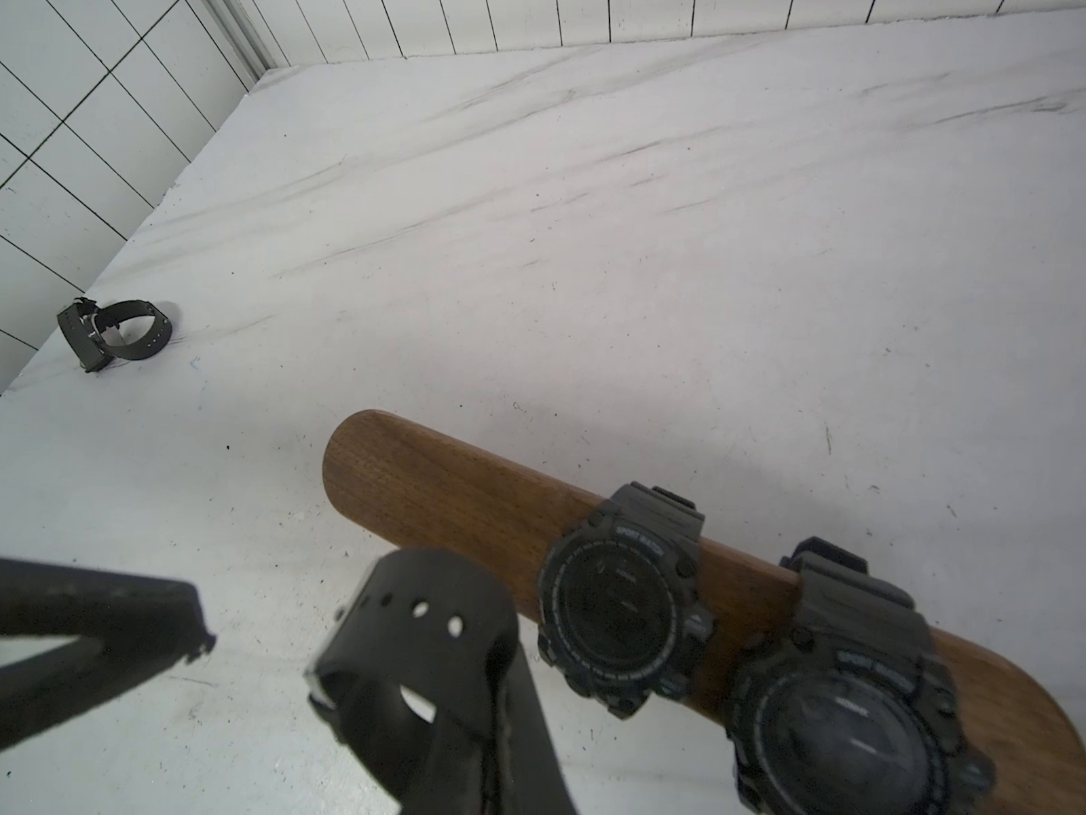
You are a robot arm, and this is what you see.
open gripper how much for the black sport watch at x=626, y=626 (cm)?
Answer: My estimate is 4.8 cm.
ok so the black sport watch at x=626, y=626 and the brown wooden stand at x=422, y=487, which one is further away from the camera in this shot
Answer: The more distant is the brown wooden stand.
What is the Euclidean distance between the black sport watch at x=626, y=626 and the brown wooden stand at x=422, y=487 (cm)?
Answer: That's roughly 9.3 cm.
